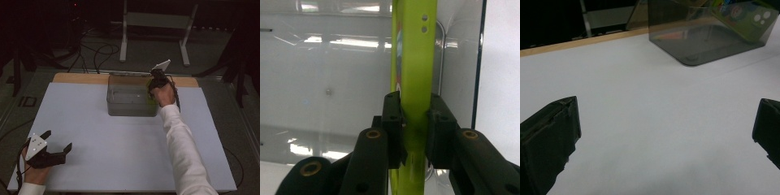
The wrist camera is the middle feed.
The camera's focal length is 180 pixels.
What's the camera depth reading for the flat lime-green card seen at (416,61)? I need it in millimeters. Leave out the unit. 76
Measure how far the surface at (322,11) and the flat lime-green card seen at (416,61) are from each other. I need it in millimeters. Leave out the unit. 158
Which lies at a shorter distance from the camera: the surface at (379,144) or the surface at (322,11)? surface at (379,144)
